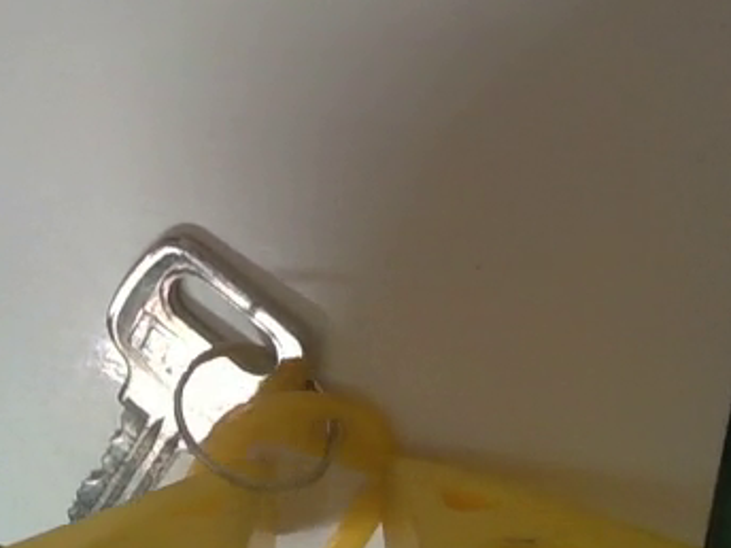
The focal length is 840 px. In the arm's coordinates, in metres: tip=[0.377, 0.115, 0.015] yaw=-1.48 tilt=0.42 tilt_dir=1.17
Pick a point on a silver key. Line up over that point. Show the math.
Silver key: at (160, 332)
Spot straight below the gripper: (340, 490)
Error right in the image: about -0.023 m
Error up in the image: about 0.016 m
Image right, in the arm's axes = (cos(yaw), sin(yaw)) = (cos(-1.48), sin(-1.48)) = (0.091, -0.996)
Image up, in the arm's axes = (-sin(yaw), cos(yaw)) = (0.996, 0.091)
Move = error right * image right + error up * image up = -0.023 * (0.091, -0.996) + 0.016 * (0.996, 0.091) = (0.014, 0.024) m
New position = tip + move = (0.377, 0.115) + (0.014, 0.024) = (0.391, 0.139) m
Distance to move = sqrt(0.014^2 + 0.024^2) = 0.028 m
Lined up to begin with (within 0.02 m)? 0.028 >= 0.02, so no
